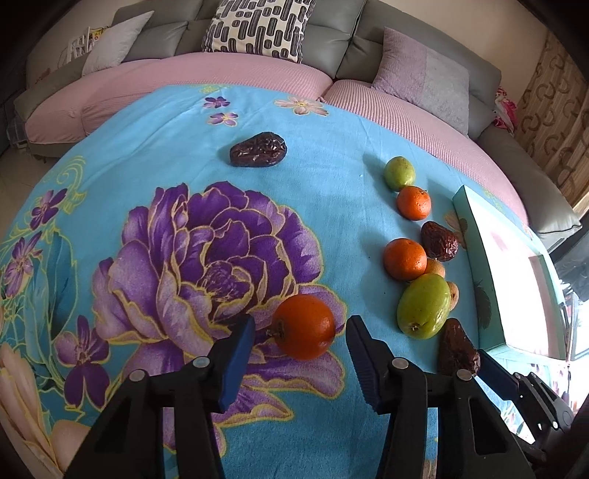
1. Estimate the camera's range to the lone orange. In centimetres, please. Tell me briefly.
Approximately 10.6 centimetres.
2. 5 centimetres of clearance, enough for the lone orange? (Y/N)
Y
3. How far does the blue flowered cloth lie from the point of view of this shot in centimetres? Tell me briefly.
Approximately 21.6 centimetres.
